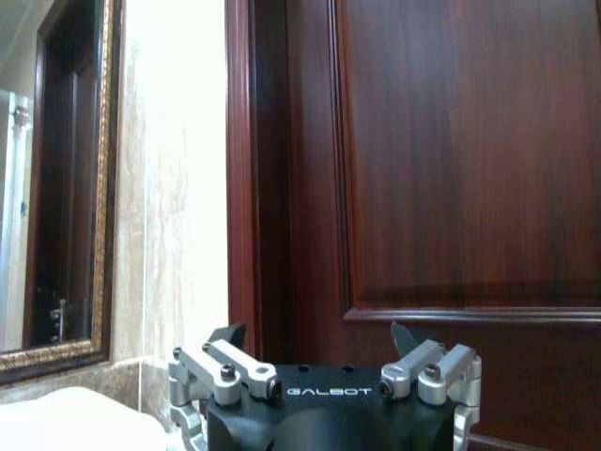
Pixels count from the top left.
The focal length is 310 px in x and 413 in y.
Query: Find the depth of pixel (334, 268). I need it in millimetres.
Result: About 616 millimetres.
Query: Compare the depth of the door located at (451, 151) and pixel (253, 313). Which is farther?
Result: Pixel (253, 313).
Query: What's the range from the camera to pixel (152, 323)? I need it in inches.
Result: About 32.7 inches.
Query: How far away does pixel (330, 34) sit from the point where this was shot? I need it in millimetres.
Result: About 671 millimetres.
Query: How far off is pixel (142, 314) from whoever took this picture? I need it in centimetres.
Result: About 86.0 centimetres.
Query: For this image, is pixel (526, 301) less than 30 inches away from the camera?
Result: Yes.
